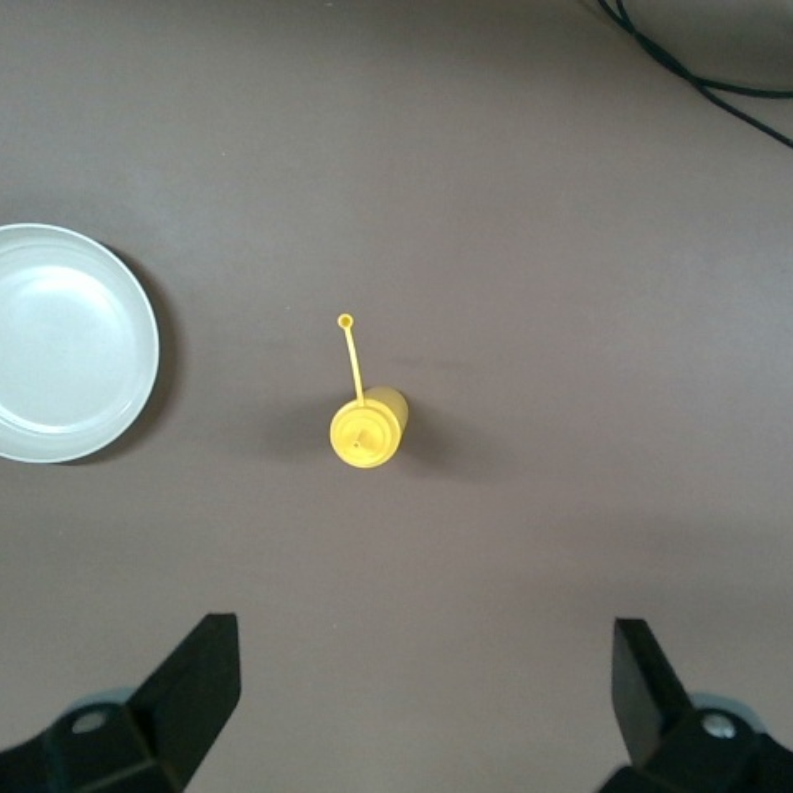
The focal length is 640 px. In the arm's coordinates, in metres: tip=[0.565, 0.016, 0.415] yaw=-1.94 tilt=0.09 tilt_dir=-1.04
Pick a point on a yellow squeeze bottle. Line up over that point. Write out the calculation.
Yellow squeeze bottle: pixel (367, 428)
Going straight down, the gripper lands at: (432, 443)
Offset right in the image ≈ -0.042 m
Offset up in the image ≈ 0.029 m
Image right, in the arm's axes = (cos(yaw), sin(yaw)) = (cos(-1.94), sin(-1.94)) = (-0.361, -0.933)
Image up, in the arm's axes = (-sin(yaw), cos(yaw)) = (0.933, -0.361)
Move = offset right × image right + offset up × image up = -0.042 × (-0.361, -0.933) + 0.029 × (0.933, -0.361) = (0.042, 0.029) m
New position = tip + move = (0.565, 0.016) + (0.042, 0.029) = (0.607, 0.045) m
Distance to move = √(0.042² + 0.029²) = 0.051 m
Lined up to begin with (within 0.02 m)? 0.051 ≥ 0.02, so no
